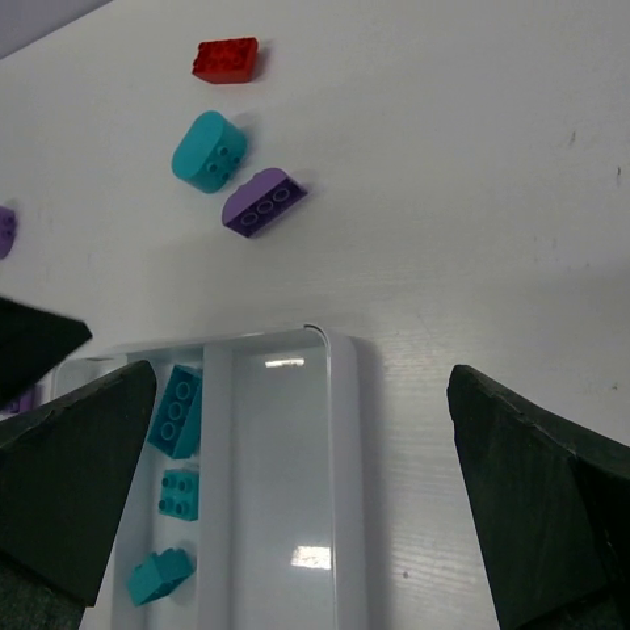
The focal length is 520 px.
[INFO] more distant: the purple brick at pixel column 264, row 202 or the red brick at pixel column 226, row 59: The red brick.
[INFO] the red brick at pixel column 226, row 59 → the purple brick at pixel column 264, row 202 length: 15.6 centimetres.
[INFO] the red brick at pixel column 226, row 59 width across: 3.7 centimetres.
